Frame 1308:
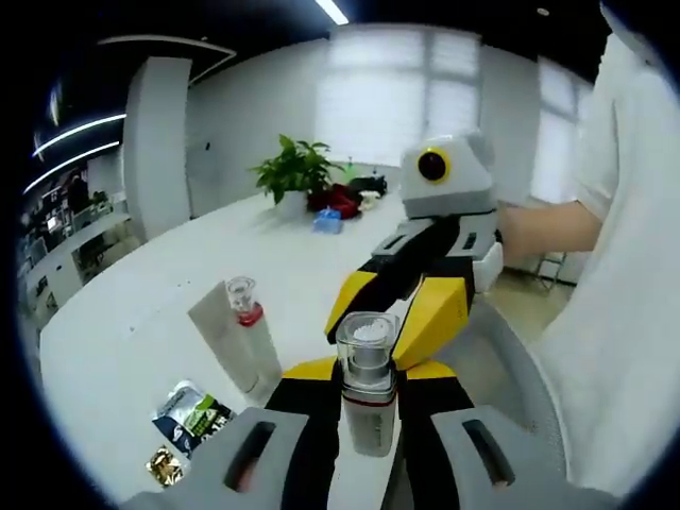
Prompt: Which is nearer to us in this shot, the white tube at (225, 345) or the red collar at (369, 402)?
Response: The red collar

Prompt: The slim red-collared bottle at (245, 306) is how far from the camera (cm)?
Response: About 24.3 centimetres

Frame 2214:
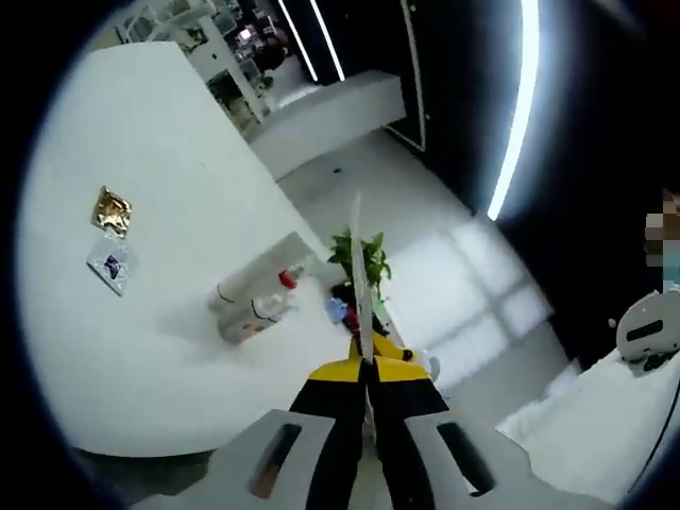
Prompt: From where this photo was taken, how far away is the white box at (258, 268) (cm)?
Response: About 28.4 centimetres

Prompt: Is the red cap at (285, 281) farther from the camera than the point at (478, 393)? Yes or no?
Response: No

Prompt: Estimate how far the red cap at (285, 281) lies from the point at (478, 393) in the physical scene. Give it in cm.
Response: About 247.7 centimetres

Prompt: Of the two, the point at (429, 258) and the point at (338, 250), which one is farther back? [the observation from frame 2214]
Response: The point at (429, 258)

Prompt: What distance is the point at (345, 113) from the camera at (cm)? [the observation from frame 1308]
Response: About 190.7 centimetres

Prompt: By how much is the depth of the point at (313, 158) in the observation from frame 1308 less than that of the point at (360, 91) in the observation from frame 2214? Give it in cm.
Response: 129.8 centimetres

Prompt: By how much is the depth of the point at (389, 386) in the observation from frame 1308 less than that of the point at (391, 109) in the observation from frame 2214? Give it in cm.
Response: 245.1 centimetres

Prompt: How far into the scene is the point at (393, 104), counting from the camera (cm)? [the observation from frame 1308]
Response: About 178.5 centimetres

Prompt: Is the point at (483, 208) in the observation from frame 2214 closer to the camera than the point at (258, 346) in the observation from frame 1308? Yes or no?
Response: No

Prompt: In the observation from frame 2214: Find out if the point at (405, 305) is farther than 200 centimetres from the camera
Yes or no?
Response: Yes

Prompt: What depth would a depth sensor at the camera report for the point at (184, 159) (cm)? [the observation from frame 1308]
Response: About 198.6 centimetres

